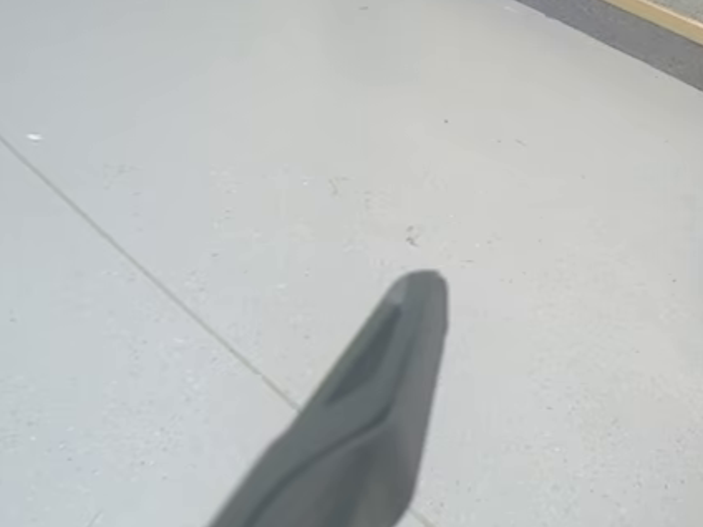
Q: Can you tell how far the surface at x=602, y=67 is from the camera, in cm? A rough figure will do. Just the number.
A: 134
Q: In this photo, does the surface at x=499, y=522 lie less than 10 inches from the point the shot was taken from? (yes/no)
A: no
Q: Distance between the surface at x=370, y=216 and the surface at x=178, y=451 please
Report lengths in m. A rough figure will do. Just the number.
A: 0.35
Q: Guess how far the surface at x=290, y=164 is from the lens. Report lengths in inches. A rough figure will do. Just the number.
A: 40
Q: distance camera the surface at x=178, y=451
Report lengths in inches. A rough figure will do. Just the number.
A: 27
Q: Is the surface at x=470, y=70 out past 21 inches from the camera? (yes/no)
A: yes
